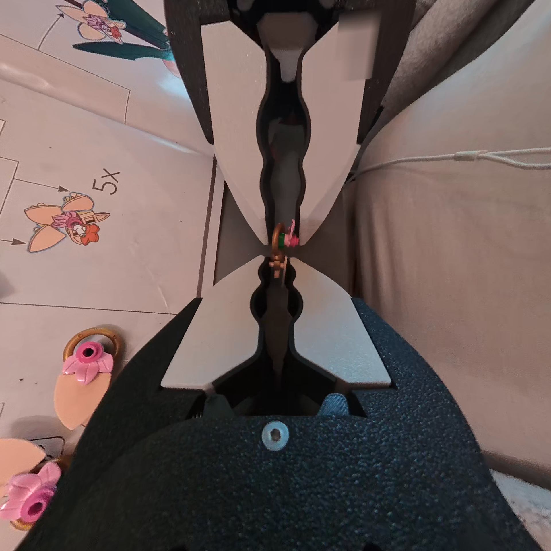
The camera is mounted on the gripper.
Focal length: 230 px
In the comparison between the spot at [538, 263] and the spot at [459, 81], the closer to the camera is the spot at [538, 263].
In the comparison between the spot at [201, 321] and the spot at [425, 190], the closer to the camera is the spot at [201, 321].
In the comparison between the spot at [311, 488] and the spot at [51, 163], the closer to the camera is the spot at [311, 488].
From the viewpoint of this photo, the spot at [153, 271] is 5 inches away.
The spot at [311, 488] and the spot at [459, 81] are 8 inches apart.
